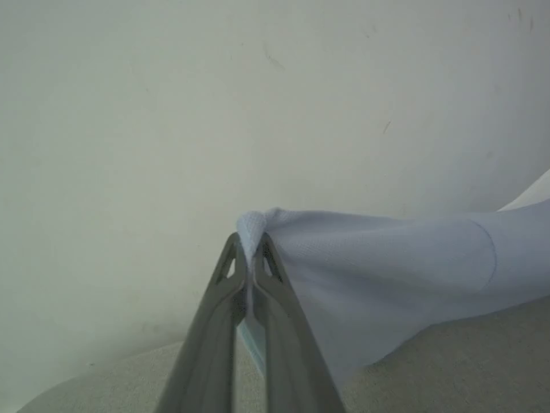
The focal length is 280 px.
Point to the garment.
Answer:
[408, 258]

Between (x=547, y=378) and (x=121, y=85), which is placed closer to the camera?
(x=547, y=378)

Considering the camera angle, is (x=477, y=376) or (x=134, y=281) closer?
(x=477, y=376)

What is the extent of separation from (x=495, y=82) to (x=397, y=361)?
12.51 inches

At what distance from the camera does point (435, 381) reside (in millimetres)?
223

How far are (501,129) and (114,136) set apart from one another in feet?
1.490

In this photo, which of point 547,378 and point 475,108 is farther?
point 475,108

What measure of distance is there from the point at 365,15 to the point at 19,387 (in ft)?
2.600

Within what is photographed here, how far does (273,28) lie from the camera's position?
0.849 ft

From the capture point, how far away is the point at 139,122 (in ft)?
0.927

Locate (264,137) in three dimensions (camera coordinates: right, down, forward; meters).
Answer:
(-0.013, -0.076, 0.314)

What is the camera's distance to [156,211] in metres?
0.341

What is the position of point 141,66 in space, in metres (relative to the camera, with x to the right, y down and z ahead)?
(-0.127, -0.133, 0.256)

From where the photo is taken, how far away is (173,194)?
1.091 feet

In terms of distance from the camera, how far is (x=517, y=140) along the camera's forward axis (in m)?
0.368

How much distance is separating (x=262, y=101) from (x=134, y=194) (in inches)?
7.18

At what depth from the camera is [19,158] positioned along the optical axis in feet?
0.915

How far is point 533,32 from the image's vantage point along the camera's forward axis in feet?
0.976
